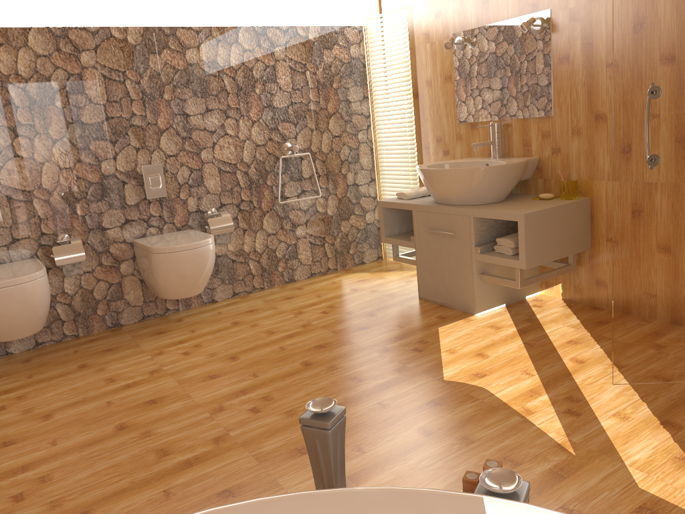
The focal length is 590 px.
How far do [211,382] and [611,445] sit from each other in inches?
64.0

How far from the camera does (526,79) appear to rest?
316 cm

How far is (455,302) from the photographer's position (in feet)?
10.7

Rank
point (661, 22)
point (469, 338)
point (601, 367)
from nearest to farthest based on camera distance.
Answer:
1. point (661, 22)
2. point (601, 367)
3. point (469, 338)

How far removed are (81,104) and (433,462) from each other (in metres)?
2.69

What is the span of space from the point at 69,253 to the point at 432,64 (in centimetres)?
242

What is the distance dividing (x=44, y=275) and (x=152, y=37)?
59.1 inches

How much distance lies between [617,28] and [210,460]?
76.8 inches

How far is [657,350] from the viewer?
2.14 meters

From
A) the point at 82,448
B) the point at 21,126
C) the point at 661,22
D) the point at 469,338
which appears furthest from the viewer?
the point at 21,126

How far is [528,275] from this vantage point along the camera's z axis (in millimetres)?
3308

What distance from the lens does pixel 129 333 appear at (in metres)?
3.44

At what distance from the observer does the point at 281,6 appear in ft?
12.6

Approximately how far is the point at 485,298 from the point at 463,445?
1317 mm

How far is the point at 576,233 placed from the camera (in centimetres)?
297

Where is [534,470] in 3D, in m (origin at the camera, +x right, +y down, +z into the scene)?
(0.57, 0.64, 1.77)

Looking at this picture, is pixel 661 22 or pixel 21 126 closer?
pixel 661 22

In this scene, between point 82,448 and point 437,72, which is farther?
point 437,72

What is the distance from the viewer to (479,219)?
3042 mm

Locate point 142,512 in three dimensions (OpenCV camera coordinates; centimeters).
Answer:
(-59, 76, 176)

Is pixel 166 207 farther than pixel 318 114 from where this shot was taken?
No

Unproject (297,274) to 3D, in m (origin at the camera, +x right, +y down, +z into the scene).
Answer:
(-0.32, 0.12, 4.17)

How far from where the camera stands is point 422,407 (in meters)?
2.22
